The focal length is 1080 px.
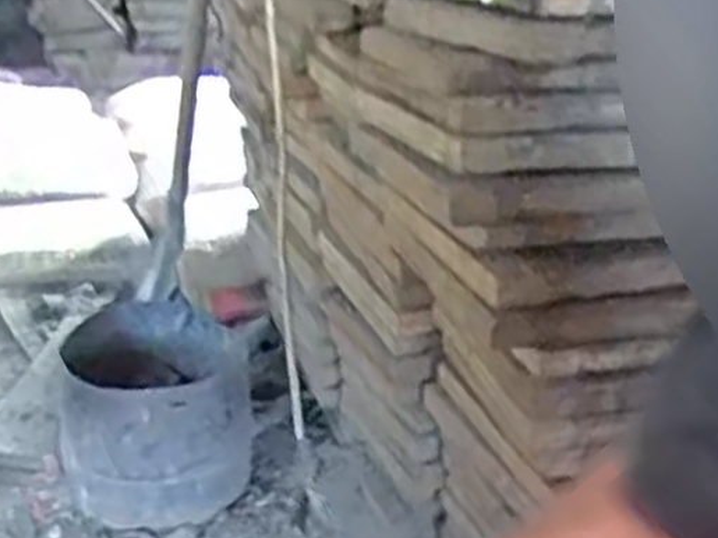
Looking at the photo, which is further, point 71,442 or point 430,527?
point 71,442

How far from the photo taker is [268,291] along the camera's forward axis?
6.715 feet

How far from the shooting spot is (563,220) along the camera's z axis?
0.916 meters

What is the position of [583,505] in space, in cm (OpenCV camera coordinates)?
(7.2, 7.5, 34.9)

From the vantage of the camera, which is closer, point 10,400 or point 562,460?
point 562,460

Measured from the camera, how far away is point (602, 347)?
0.950 metres

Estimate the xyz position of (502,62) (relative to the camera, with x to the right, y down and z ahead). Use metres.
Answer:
(0.115, -0.167, 0.882)

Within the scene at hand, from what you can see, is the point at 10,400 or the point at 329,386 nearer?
the point at 329,386

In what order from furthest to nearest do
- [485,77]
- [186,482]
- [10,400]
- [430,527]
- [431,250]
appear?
[10,400] > [186,482] > [430,527] > [431,250] > [485,77]

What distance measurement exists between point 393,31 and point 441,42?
10.9 cm

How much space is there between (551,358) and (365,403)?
52.3 cm

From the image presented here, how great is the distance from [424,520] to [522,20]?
0.708m

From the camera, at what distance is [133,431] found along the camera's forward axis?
1.419m

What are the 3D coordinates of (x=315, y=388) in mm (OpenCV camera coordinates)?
(-63, 172, 1562)

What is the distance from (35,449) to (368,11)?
95.6 cm

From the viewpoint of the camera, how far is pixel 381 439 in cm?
141.6

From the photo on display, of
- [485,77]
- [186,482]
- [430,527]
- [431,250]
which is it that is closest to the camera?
[485,77]

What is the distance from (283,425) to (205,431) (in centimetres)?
30.4

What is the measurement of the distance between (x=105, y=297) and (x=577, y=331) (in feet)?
4.580

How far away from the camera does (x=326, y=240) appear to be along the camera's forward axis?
1460mm

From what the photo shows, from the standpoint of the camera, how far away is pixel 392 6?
3.507 feet

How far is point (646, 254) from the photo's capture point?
3.157 feet

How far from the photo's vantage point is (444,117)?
2.983 feet
